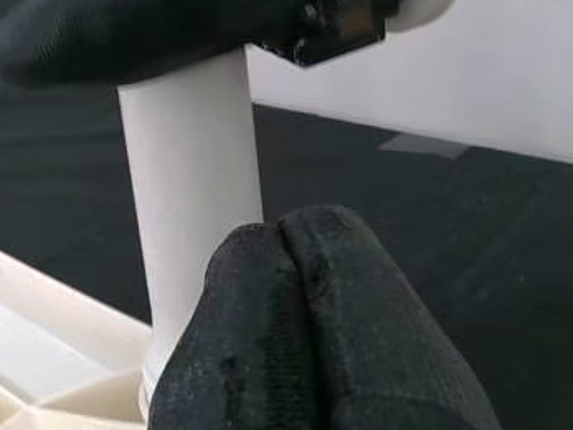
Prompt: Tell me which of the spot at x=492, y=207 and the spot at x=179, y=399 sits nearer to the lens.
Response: The spot at x=179, y=399

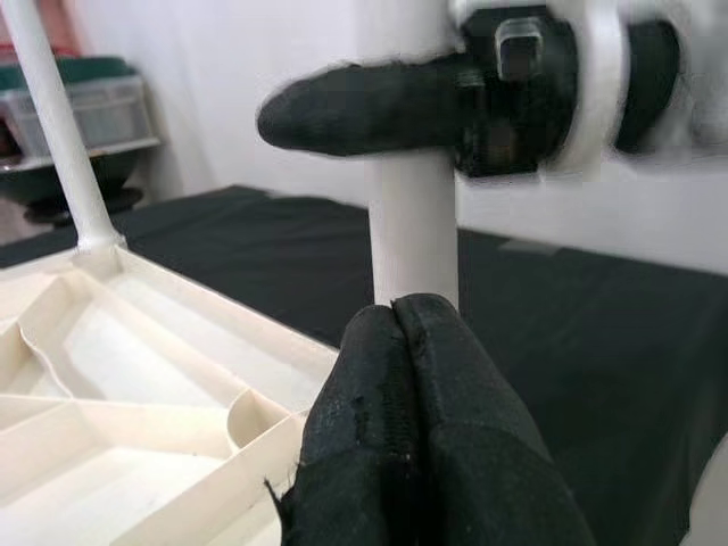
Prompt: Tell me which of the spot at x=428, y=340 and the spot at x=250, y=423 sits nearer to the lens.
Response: The spot at x=428, y=340

